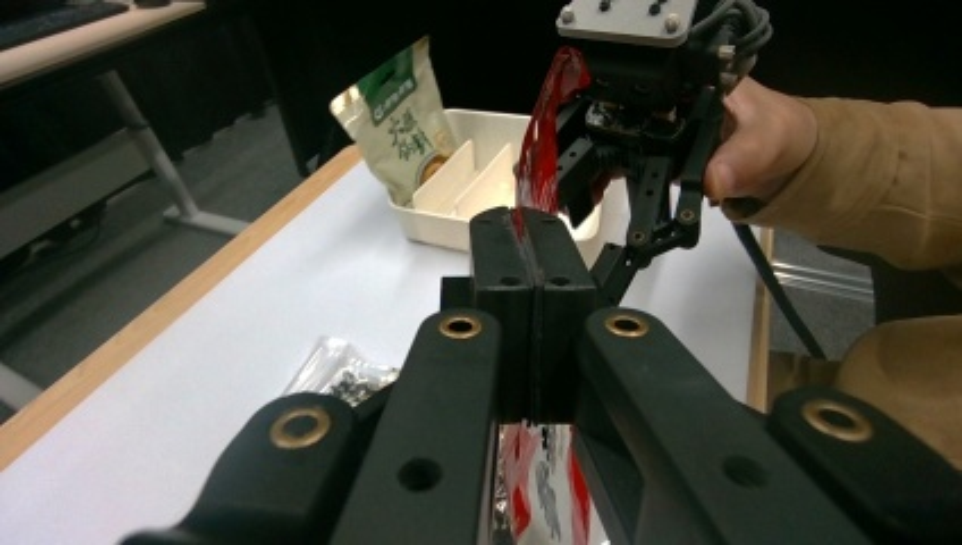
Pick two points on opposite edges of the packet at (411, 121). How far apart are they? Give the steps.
True size ≈ 12.4 cm
Endpoints: (375, 68), (440, 164)
Apparent size = √((440 - 375)² + (164 - 68)²) = 116 px
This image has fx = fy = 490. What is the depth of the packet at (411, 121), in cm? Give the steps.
Distance = focal length · true size / apparent size = 490 · 12.4 / 116 = 52.4 cm
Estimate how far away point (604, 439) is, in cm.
7.9
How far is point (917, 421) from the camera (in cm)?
31.4
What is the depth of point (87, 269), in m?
1.76
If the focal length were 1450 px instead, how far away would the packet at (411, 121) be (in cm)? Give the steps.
Distance = focal length · true size / apparent size = 1450 · 12.4 / 116 = 155.0 cm
